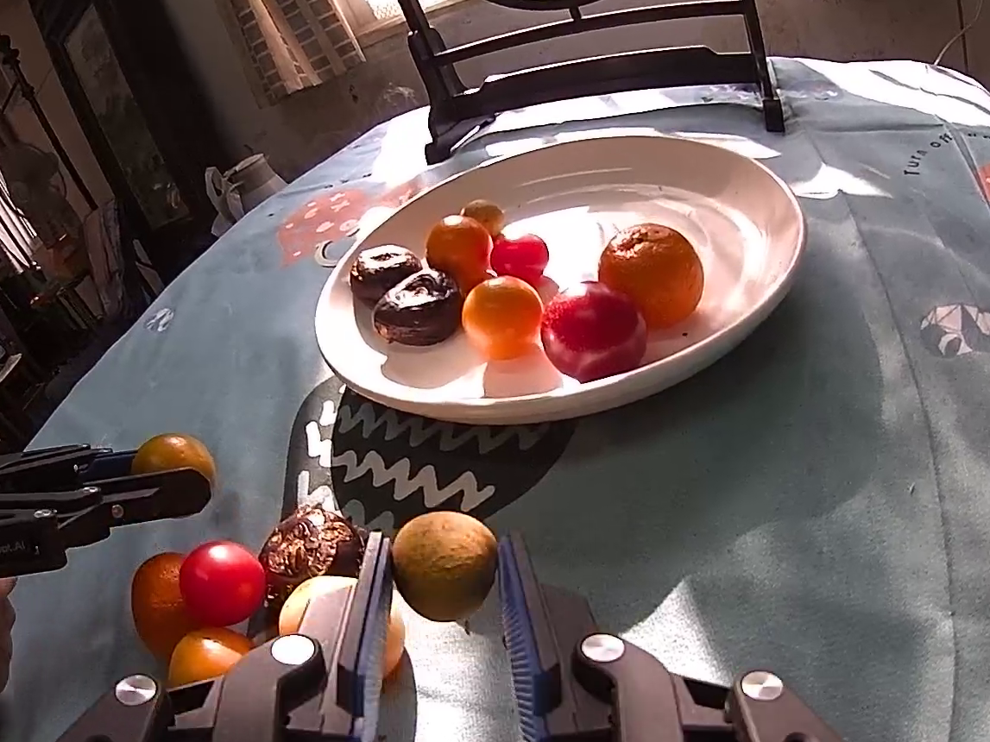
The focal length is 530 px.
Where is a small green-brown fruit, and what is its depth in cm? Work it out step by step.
Position in the image: (444, 572)
Edges: (444, 511), (444, 622)
Apparent size = 622 - 511 = 111 px
Physical size ≈ 2.6 cm
Depth = focal length × physical size / apparent size = 530 × 2.6 / 111 = 12.4 cm
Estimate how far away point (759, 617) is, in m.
0.12
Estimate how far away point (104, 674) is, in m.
0.19
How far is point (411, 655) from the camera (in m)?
0.16
